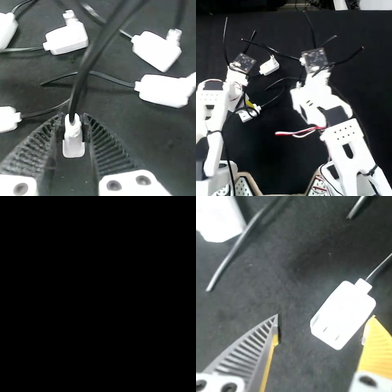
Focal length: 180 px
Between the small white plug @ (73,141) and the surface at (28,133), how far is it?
The vector from the surface at (28,133) to the small white plug @ (73,141) has a length of 12.5 centimeters.
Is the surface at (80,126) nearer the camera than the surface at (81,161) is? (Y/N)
Y
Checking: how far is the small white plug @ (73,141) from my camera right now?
Along the camera's viewing axis, the small white plug @ (73,141) is 12.3 centimeters out.
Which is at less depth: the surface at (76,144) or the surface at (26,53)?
Between the surface at (76,144) and the surface at (26,53), the one closer to the camera is the surface at (76,144).
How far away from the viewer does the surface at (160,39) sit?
The distance from the camera to the surface at (160,39) is 23.4 centimeters.
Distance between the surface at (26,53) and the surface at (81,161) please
From the surface at (26,53) to the surface at (81,161) it is 16.4 centimeters.
